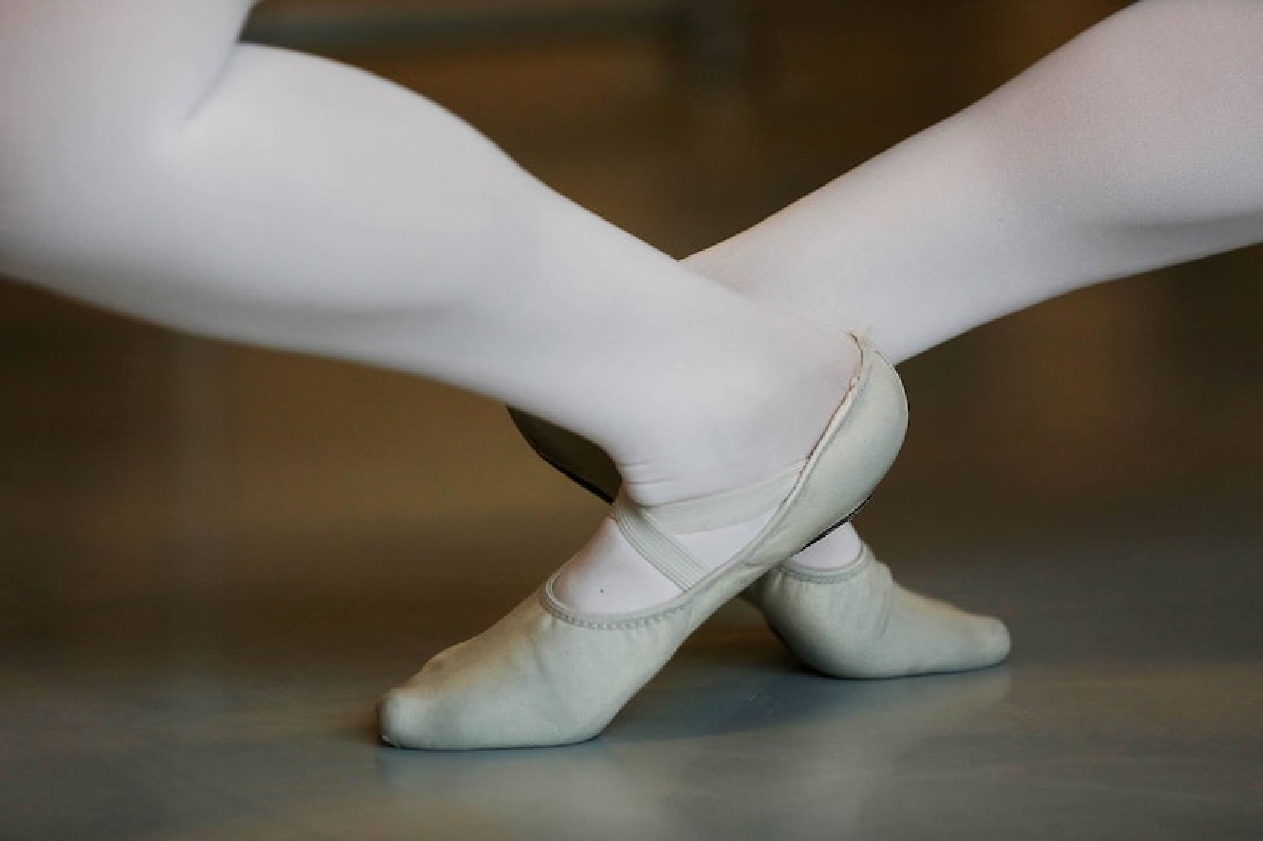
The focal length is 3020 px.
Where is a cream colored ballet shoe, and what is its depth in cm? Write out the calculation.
Location: (630, 648)
Endpoints: (393, 744), (904, 415)
Apparent size = sqrt((904 - 393)^2 + (744 - 415)^2) = 608 px
Real size ≈ 21.5 cm
Depth = focal length * real size / apparent size = 3020 * 21.5 / 608 = 106.8 cm
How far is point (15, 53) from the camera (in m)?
0.921
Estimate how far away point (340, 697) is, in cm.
113.2
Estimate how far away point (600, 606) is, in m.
1.063
